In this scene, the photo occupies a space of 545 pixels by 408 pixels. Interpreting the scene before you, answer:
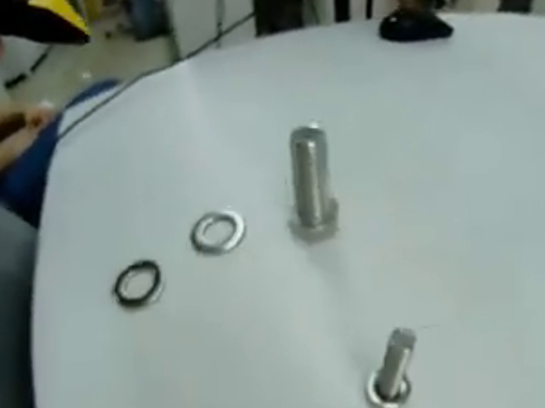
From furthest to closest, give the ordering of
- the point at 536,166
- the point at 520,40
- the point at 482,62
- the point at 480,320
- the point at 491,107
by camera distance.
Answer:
the point at 520,40
the point at 482,62
the point at 491,107
the point at 536,166
the point at 480,320

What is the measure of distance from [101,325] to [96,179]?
0.519ft

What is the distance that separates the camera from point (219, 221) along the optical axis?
256 mm

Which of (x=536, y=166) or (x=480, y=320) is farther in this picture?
(x=536, y=166)

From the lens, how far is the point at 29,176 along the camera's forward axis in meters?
0.575

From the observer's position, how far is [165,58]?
2791 mm

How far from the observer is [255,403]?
0.163 m

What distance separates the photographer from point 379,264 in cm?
21.0

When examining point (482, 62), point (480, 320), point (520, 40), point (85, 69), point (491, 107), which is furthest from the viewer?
point (85, 69)

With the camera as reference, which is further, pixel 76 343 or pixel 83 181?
pixel 83 181

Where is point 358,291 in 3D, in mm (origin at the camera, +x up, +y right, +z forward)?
(-47, 46, 199)

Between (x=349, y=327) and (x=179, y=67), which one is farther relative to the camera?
(x=179, y=67)

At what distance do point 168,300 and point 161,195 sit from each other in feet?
0.322

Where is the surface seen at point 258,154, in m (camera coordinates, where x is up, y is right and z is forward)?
(0.040, -0.011, 0.303)

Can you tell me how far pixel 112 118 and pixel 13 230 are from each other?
0.180m

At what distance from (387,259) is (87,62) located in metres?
3.957

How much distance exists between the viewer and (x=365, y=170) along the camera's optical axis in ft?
0.889

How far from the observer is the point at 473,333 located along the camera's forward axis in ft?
0.553

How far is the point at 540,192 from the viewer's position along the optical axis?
0.767 ft

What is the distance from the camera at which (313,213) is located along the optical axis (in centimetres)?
22.0

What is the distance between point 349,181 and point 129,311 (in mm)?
169

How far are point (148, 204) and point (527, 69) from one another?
460mm

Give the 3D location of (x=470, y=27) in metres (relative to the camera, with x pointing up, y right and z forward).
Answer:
(0.296, 0.295, 0.507)
